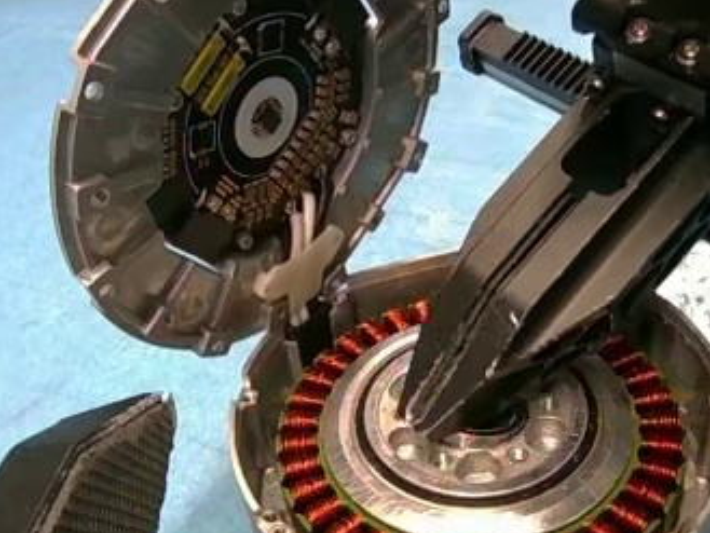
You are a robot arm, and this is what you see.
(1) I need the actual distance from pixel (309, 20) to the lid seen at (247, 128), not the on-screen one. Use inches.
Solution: 0.8
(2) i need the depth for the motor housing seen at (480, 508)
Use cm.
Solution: 13.9
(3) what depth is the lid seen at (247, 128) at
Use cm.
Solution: 14.9
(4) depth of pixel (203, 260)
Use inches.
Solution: 6.0
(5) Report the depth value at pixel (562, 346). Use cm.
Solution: 14.9
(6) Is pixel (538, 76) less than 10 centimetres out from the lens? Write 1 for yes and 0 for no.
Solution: 0
